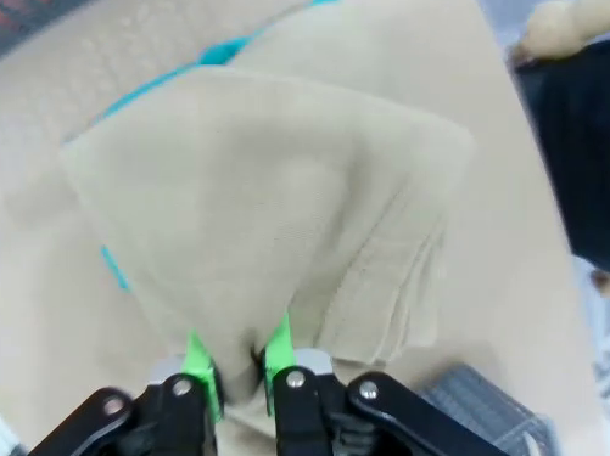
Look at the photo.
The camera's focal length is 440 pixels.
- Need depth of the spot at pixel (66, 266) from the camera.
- Maybe 28.3 cm.
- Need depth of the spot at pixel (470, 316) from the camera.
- Maybe 35.0 cm.
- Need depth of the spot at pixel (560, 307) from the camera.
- Maybe 33.4 cm.
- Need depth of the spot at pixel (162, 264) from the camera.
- Maybe 12.7 cm.
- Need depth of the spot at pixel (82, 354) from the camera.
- Maybe 30.3 cm.
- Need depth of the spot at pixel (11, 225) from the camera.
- Maybe 27.0 cm.
